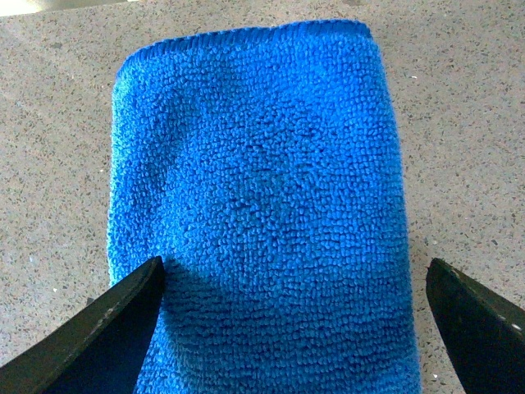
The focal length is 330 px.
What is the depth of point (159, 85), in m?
0.101
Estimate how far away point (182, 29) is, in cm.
29.8
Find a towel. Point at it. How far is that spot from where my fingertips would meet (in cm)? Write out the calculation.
Where the fingertips would meet: at (290, 271), depth ≈ 10.2 cm
Towel: at (255, 164), depth ≈ 9.5 cm
Forward = object depth − fingertip depth = 9.5 − 10.2 = -0.7 cm
Right of the fingertips ≈ -1.1 cm
Down from the fingertips ≈ -3.2 cm
Distance = √(forward² + right² + down²) = √((-0.7)² + (-1.1)² + (-3.2)²) = 3.5 cm
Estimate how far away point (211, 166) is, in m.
0.097
